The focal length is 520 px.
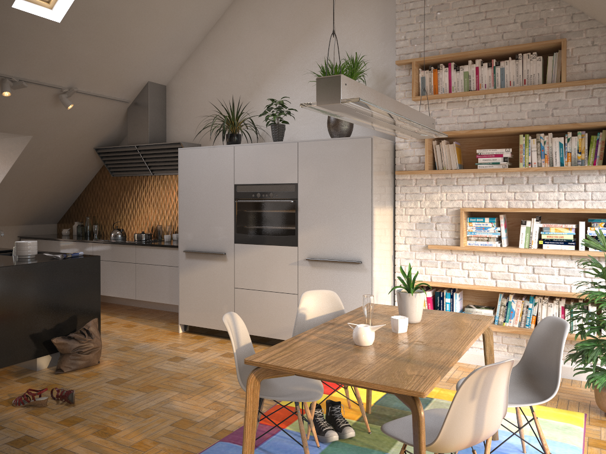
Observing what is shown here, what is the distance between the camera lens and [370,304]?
274 centimetres

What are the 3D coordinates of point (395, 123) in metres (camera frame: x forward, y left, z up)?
(2.60, -0.46, 0.40)

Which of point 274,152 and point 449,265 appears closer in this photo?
point 449,265

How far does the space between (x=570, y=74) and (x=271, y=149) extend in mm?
2653

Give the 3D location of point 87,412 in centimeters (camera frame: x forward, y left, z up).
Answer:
(355, 146, -141)

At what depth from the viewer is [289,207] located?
16.3ft

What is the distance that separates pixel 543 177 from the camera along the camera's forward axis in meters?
4.34

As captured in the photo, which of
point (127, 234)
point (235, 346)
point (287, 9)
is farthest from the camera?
point (127, 234)

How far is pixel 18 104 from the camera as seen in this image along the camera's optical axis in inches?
222

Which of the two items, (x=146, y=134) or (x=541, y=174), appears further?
(x=146, y=134)

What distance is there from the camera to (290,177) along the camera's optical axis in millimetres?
4961

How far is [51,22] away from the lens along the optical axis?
506cm

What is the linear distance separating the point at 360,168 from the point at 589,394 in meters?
2.47

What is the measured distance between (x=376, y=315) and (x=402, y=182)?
2.08 metres

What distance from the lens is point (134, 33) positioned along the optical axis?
227 inches

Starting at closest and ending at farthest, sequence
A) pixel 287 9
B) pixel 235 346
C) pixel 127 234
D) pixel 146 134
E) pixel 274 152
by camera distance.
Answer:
pixel 235 346 → pixel 274 152 → pixel 287 9 → pixel 146 134 → pixel 127 234

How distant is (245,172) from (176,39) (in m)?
2.13

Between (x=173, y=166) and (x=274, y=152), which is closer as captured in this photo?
(x=274, y=152)

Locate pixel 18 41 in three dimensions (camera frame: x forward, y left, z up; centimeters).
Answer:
(502, 273, 156)

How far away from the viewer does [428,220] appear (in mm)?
4811

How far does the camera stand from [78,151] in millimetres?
6828

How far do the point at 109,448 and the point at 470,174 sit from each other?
11.4 ft

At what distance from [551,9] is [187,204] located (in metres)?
3.86
